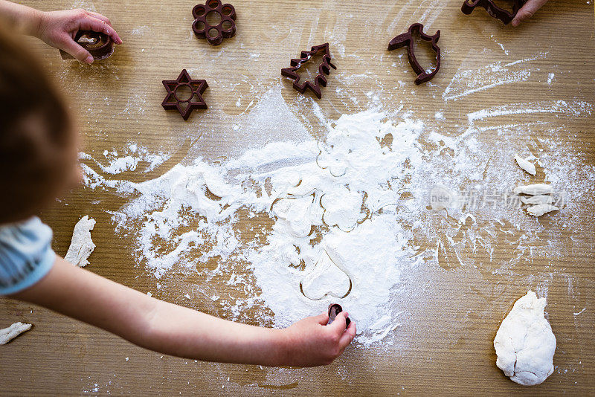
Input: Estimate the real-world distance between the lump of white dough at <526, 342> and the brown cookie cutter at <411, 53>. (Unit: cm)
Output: As the crow flies, the lump of white dough at <526, 342> to the brown cookie cutter at <411, 53> is 39.3 centimeters.
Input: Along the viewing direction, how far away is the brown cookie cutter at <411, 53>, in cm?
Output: Measured from the camera, the brown cookie cutter at <411, 53> is 62.9 centimeters away.
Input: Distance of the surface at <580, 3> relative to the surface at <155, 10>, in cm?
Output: A string stretched from the surface at <155, 10> to the surface at <580, 3> would measure 60.1 centimeters.
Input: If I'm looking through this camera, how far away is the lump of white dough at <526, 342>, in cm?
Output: The estimated depth of the lump of white dough at <526, 342> from the camera is 56.3 centimeters.
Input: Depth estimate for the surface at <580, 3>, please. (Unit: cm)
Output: By my estimate, the surface at <580, 3> is 66.2 centimeters from the camera.
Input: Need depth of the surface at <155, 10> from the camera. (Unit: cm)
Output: The depth of the surface at <155, 10> is 66.1 centimeters.
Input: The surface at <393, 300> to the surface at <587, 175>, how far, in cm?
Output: The Euclidean distance from the surface at <393, 300> to the surface at <587, 175> measures 30.6 centimeters.
